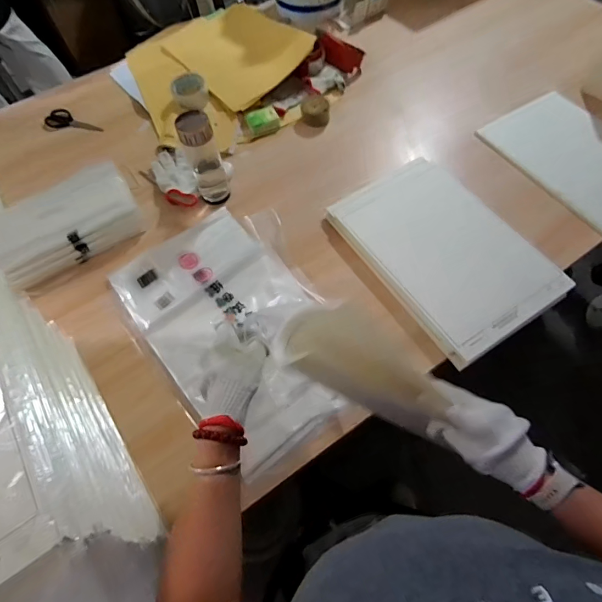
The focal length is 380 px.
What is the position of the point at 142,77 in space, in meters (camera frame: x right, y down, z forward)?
(-0.443, -0.625, 1.075)

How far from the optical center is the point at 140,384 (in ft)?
2.265

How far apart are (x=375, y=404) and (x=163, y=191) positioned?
0.672 m

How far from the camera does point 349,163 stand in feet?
2.847

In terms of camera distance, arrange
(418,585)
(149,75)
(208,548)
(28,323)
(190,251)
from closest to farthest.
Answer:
(418,585), (208,548), (28,323), (190,251), (149,75)

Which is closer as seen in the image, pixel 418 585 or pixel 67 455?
pixel 418 585

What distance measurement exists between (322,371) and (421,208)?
0.434 m

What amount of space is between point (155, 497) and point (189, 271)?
40.5 centimetres

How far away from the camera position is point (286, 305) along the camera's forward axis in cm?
68.3

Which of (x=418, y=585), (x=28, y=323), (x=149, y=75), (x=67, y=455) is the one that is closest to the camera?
(x=418, y=585)

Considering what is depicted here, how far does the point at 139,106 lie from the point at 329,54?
53.1 centimetres

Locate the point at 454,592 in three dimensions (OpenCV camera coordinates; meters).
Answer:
(0.102, 0.195, 0.256)

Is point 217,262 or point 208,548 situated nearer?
point 208,548

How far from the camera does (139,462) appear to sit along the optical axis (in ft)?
2.039

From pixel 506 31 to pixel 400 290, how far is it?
942mm

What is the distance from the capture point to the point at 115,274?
78.0 centimetres

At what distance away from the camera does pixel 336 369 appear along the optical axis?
47.4cm

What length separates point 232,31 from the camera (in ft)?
3.578

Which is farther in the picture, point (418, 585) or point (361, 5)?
point (361, 5)

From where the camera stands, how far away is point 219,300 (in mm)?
738

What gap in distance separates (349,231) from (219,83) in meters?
0.584

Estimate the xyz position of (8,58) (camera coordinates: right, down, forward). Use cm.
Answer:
(-152.8, -126.7, 200.8)

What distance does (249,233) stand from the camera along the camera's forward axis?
0.807 metres
